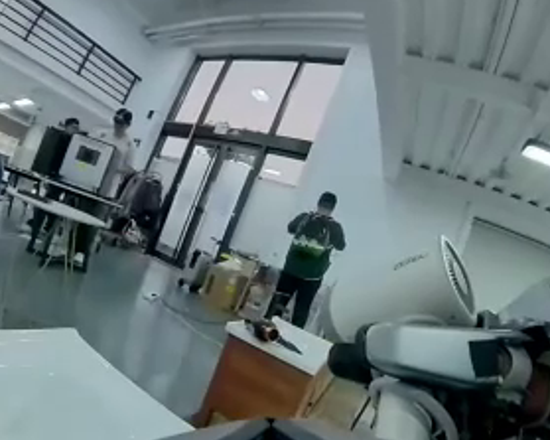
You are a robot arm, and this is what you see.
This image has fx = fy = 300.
> How far from the camera would you say the spot at pixel column 217, row 56 is? Use m. Roughly is fine.
5.7
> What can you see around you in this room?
I can see a few people, tables, cardboard boxes, tall windows with doors, a small cabinet with a tool-like object on it, and some white robotic-looking equipment.
> The spot at pixel column 481, row 99 is how far from the camera? Use m. Roughly is fine.
1.8
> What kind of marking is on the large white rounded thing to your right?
It has a short line of small dark lettering on its side.
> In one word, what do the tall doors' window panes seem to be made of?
Glass
> does the camera sit more than 0.087 meters from the spot at column 409, row 304
yes
> Find the distance between the spot at pixel column 180, row 111 and the camera. Use m. Roughly is fine.
5.8
